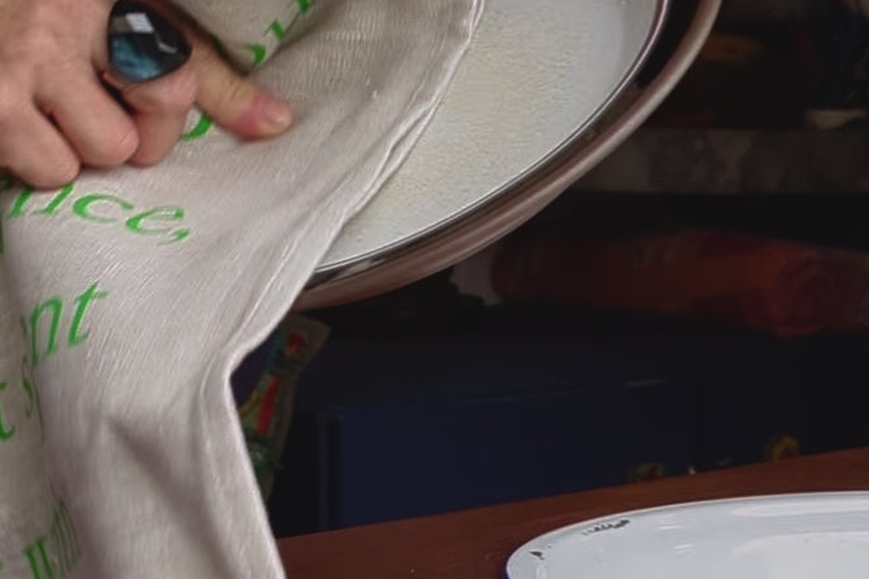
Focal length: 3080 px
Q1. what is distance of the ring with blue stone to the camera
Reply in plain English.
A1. Somewhere near 98cm.

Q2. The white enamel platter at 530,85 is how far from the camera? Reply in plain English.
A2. Depth: 110cm.

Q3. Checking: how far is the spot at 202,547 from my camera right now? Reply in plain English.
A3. It's roughly 87cm from the lens.

